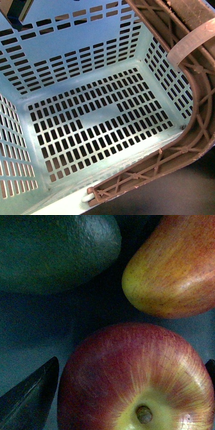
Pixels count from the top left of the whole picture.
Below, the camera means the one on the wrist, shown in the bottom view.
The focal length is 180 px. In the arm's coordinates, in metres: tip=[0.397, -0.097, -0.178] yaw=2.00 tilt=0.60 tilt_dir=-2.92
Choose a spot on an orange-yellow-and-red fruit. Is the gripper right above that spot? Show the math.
Orange-yellow-and-red fruit: at (198, 264)
Going straight down, the gripper lands at: (131, 364)
Error right in the picture ≈ 0.026 m
Error up in the picture ≈ 0.050 m
Picture right, in the arm's axes = (cos(yaw), sin(yaw)) = (cos(2.00), sin(2.00)) = (-0.416, 0.909)
Picture up, in the arm's axes = (-sin(yaw), cos(yaw)) = (-0.909, -0.416)
Move = error right × picture right + error up × picture up = 0.026 × (-0.416, 0.909) + 0.050 × (-0.909, -0.416) = (-0.056, 0.003) m
Goal = tip + move = (0.397, -0.097) + (-0.056, 0.003) = (0.341, -0.094) m
Length of the move = √((-0.056)² + 0.003²) = 0.056 m
Lined up (within 0.02 m)? 0.056 ≥ 0.02, so no
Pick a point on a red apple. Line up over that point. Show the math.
Red apple: at (131, 368)
Going straight down, the gripper lands at: (131, 364)
Error right in the picture ≈ -0.007 m
Error up in the picture ≈ 0.004 m
Picture right, in the arm's axes = (cos(yaw), sin(yaw)) = (cos(2.00), sin(2.00)) = (-0.416, 0.909)
Picture up, in the arm's axes = (-sin(yaw), cos(yaw)) = (-0.909, -0.416)
Move = error right × picture right + error up × picture up = -0.007 × (-0.416, 0.909) + 0.004 × (-0.909, -0.416) = (-0.001, -0.008) m
Goal = tip + move = (0.397, -0.097) + (-0.001, -0.008) = (0.396, -0.105) m
Length of the move = √((-0.001)² + (-0.008)²) = 0.008 m
Lined up to begin with (within 0.02 m)? 0.008 < 0.02, so yes
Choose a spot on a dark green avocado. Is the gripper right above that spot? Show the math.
Dark green avocado: at (41, 251)
Going straight down, the gripper lands at: (131, 364)
Error right in the picture ≈ -0.046 m
Error up in the picture ≈ 0.054 m
Picture right, in the arm's axes = (cos(yaw), sin(yaw)) = (cos(2.00), sin(2.00)) = (-0.416, 0.909)
Picture up, in the arm's axes = (-sin(yaw), cos(yaw)) = (-0.909, -0.416)
Move = error right × picture right + error up × picture up = -0.046 × (-0.416, 0.909) + 0.054 × (-0.909, -0.416) = (-0.030, -0.064) m
Goal = tip + move = (0.397, -0.097) + (-0.030, -0.064) = (0.367, -0.161) m
Length of the move = √((-0.030)² + (-0.064)²) = 0.071 m
Lined up (within 0.02 m)? 0.071 ≥ 0.02, so no
